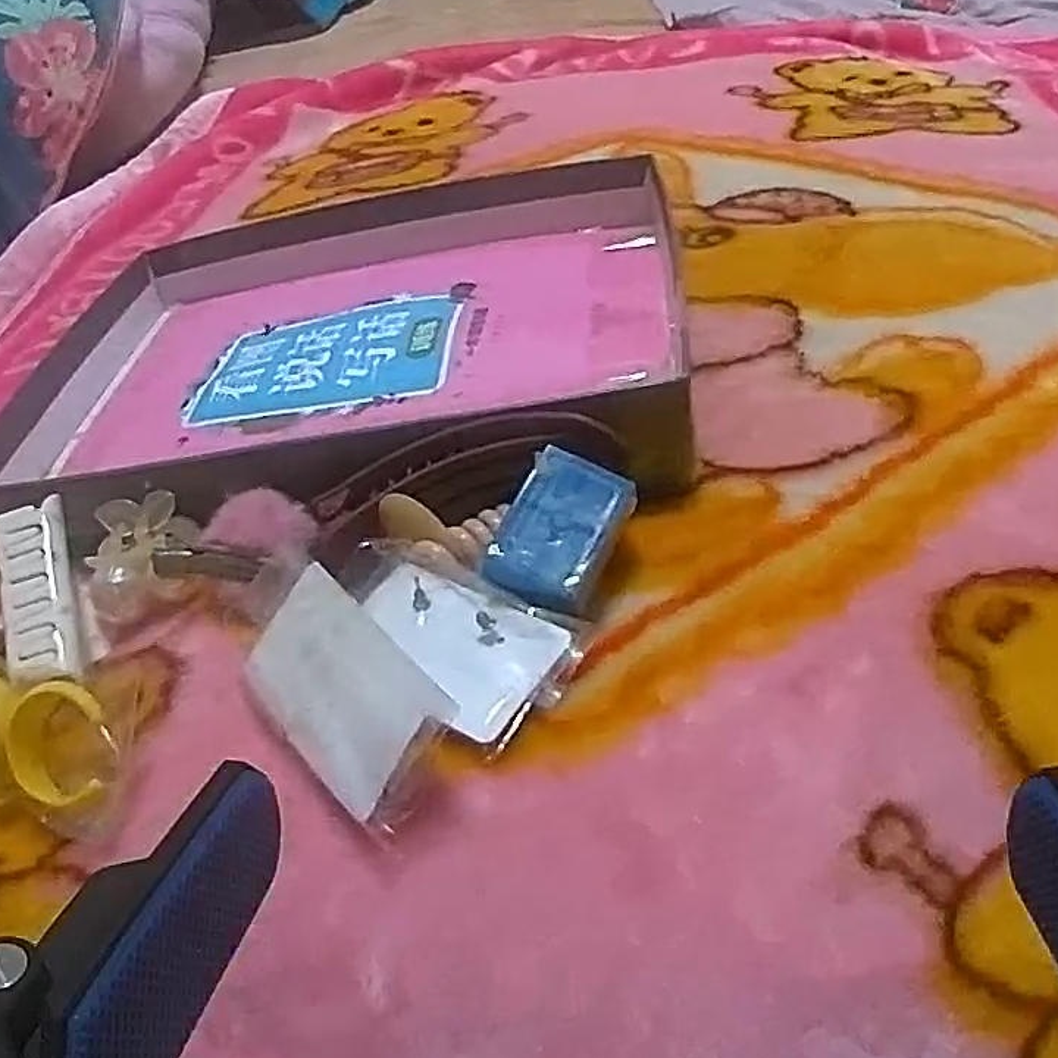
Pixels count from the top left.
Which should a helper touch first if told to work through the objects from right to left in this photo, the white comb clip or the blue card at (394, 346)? The blue card.
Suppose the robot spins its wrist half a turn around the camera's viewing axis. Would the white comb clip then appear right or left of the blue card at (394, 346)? Right.
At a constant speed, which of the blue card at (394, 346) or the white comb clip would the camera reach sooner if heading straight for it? The white comb clip.
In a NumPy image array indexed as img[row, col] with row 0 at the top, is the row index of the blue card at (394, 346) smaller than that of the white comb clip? Yes.
